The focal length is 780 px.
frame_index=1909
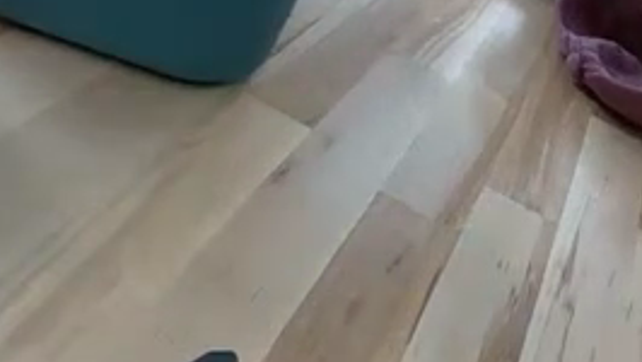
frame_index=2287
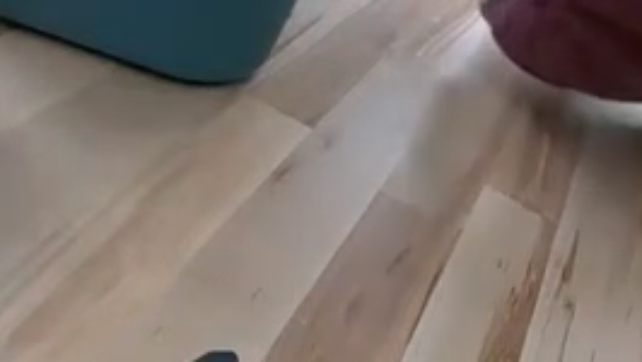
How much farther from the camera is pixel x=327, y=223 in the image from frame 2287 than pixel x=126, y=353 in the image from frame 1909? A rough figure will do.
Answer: 84 mm
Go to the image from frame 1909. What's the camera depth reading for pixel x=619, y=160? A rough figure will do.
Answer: 483 mm
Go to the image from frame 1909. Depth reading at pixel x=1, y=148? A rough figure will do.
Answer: 322 mm
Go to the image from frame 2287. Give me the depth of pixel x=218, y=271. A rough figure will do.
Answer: 305 mm
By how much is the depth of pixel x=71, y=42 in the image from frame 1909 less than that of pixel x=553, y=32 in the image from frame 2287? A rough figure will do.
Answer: 69 mm
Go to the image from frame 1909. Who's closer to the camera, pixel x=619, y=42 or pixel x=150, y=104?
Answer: Pixel x=150, y=104
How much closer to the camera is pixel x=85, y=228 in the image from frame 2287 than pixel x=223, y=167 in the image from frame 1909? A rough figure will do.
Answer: 53 mm
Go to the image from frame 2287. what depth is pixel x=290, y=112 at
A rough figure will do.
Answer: 407 mm
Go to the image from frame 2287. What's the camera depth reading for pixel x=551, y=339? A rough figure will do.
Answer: 332 mm
